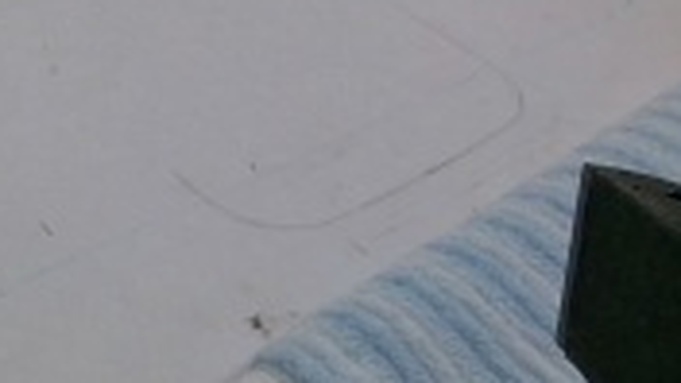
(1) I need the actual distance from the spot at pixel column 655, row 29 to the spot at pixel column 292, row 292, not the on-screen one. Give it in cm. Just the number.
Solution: 25.8
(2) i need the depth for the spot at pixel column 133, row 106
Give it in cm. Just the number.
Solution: 24.5
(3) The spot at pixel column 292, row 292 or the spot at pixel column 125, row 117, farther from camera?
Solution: spot at pixel column 125, row 117
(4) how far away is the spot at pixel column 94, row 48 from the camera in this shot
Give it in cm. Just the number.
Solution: 26.4
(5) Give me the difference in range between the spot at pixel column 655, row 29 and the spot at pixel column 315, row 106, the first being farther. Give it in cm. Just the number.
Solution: 12.4
